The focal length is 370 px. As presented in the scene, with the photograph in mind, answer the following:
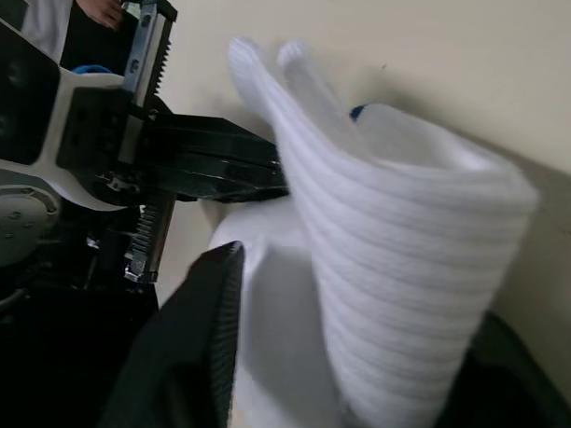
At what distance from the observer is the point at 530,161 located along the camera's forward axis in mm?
80

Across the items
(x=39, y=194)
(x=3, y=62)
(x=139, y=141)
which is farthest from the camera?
(x=39, y=194)

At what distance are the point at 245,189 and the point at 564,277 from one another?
8.9cm

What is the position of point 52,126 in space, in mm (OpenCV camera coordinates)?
(-89, -33, 136)

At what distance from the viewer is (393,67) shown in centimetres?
11.9

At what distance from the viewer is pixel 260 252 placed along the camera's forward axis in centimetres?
10.7

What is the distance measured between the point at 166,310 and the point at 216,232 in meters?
0.065

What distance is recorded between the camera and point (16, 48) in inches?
4.72

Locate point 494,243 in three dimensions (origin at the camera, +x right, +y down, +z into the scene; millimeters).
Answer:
(36, 5, 63)

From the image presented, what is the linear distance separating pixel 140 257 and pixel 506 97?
15.0 cm

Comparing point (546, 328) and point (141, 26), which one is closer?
point (546, 328)

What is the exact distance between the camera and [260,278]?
101 millimetres

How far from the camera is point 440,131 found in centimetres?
8.5

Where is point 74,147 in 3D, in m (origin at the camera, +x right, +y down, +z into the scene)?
(-0.083, -0.026, 0.142)

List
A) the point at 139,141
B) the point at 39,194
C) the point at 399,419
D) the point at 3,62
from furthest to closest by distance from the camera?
1. the point at 39,194
2. the point at 139,141
3. the point at 3,62
4. the point at 399,419

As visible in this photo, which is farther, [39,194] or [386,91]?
[39,194]

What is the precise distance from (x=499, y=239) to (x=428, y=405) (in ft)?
0.101

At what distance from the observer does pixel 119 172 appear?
0.486 feet

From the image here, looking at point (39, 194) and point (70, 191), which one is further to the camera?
point (39, 194)

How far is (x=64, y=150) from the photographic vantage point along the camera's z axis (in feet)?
0.464

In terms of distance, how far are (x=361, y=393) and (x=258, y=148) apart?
8.4 centimetres

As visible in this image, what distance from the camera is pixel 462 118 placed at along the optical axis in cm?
9.5

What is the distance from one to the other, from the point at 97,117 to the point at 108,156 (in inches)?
0.60
